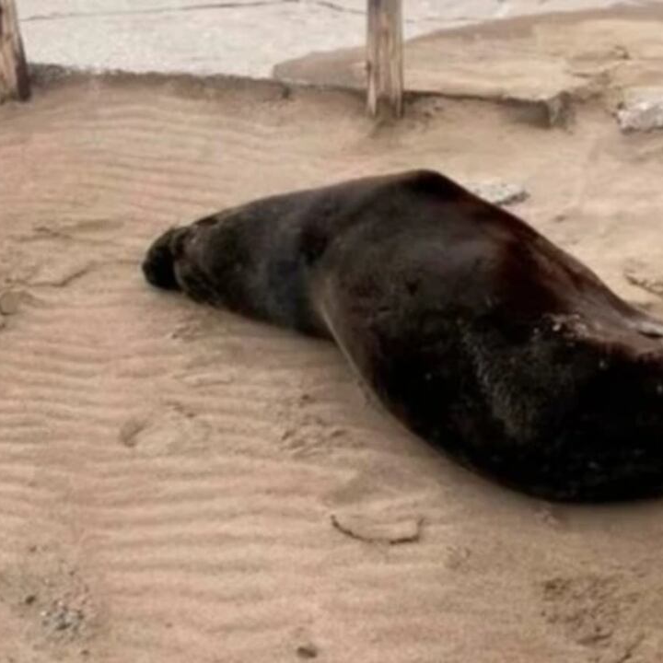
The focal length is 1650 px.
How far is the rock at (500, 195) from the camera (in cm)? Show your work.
Opposite edges: (469, 190), (527, 190)
Actual span ≈ 24.5 cm
Apparent span = 527 - 469 = 58 px
Distance = focal length × actual span / apparent span = 1650 × 24.5 / 58 = 697.0 cm
